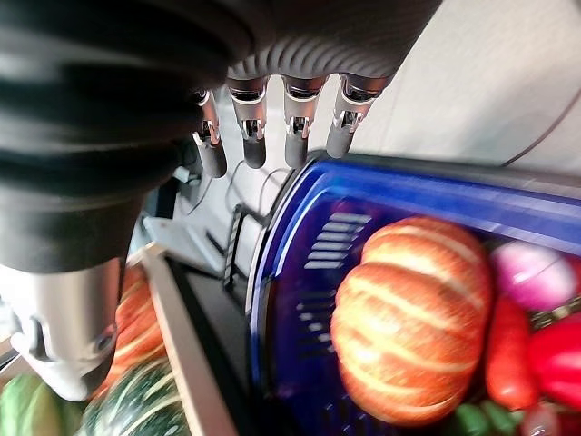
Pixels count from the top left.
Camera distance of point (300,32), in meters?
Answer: Around 0.069 meters.
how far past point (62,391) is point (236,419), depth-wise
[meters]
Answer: Around 0.216 meters.
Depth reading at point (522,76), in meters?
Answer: Around 0.428 meters.
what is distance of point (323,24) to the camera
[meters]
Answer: Around 0.068 meters.
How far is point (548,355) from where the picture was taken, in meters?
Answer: Around 0.233 meters.
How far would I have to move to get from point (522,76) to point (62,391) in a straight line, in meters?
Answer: Around 0.614 meters.
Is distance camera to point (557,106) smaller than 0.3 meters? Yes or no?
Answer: No.
